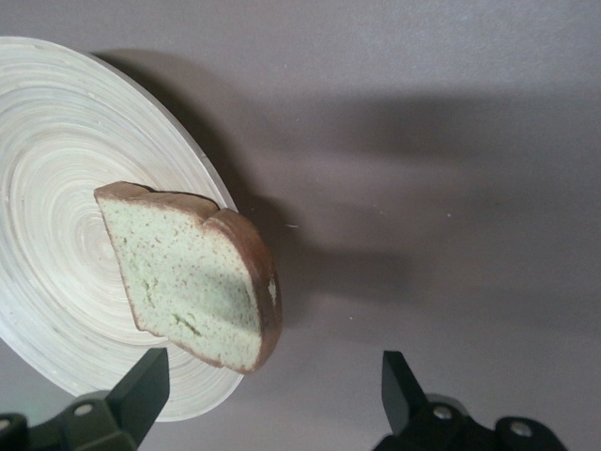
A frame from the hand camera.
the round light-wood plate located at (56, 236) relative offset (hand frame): 20.1 centimeters left / 3.4 centimeters up / 15.5 centimeters forward
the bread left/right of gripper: left
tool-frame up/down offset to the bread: 1.8 centimeters up
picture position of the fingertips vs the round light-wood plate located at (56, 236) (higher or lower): lower
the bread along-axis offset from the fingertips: 6.5 centimeters
